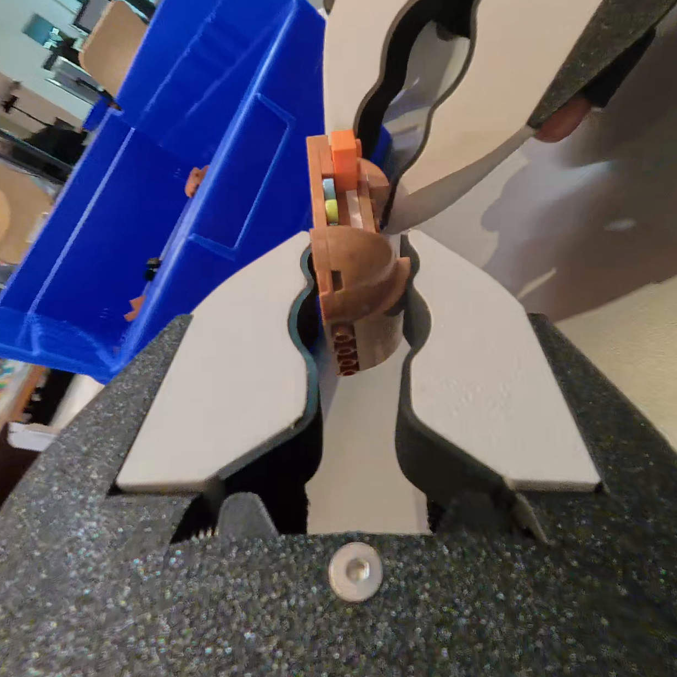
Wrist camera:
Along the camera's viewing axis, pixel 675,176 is 15 cm out.
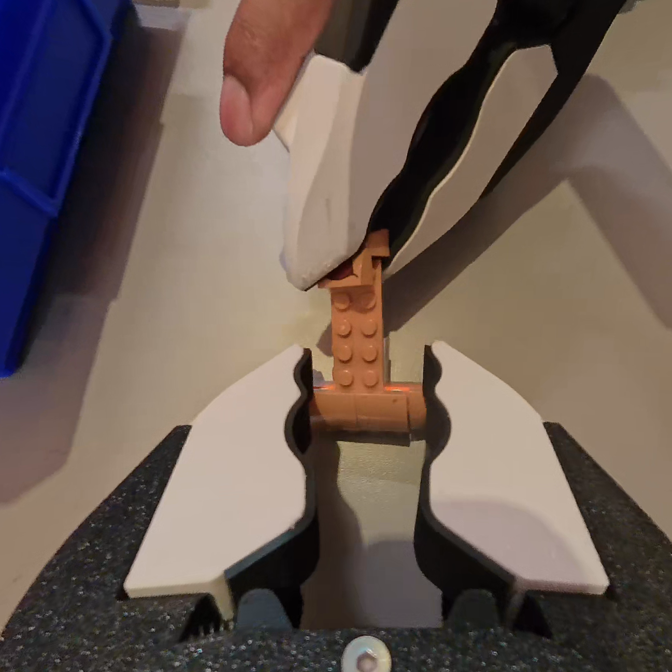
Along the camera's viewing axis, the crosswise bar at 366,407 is 13 cm out.
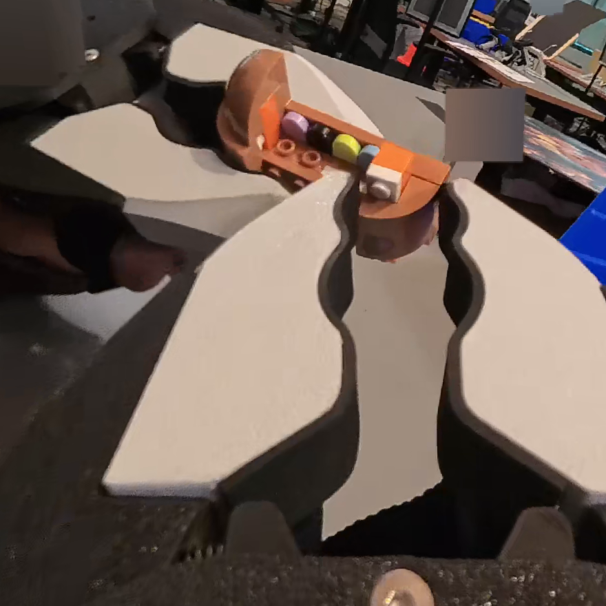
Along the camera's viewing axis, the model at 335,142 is 14 cm out.
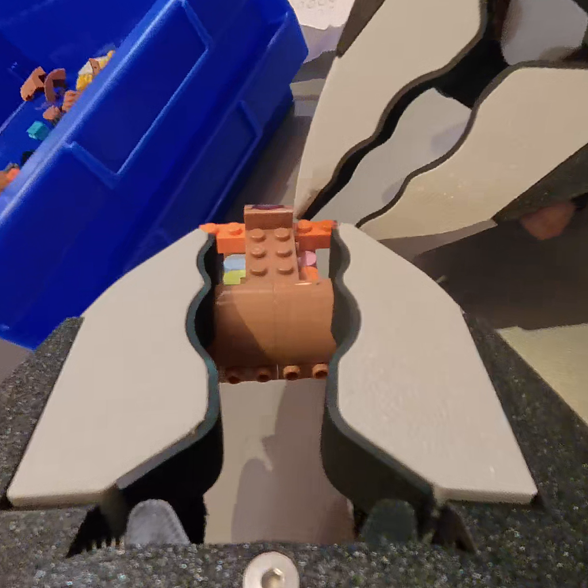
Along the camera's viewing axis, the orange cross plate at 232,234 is 15 cm out.
